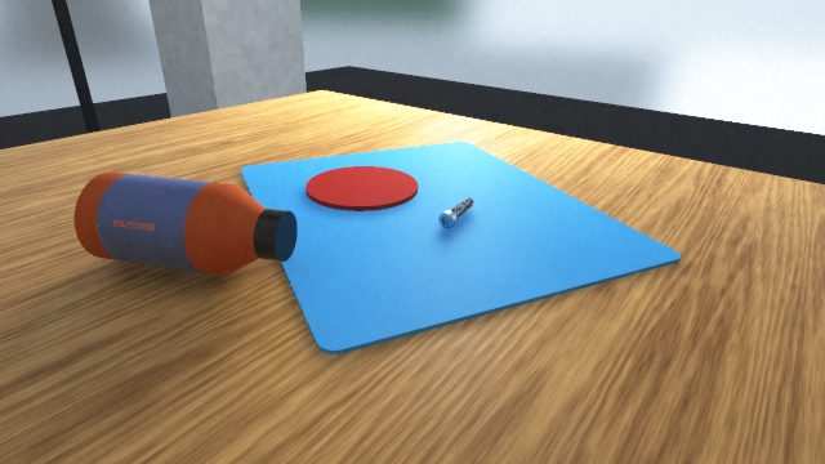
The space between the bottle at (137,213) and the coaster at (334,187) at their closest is 8 cm.
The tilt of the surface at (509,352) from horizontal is 0 degrees.
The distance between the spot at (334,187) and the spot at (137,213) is 17 cm.
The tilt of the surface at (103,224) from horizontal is 74 degrees.
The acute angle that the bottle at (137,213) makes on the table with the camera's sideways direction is 12 degrees.
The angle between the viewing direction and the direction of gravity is 64 degrees.
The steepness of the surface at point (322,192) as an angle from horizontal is 1 degree.
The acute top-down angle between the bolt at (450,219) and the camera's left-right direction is 59 degrees.
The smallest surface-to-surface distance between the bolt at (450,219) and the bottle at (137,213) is 11 cm.
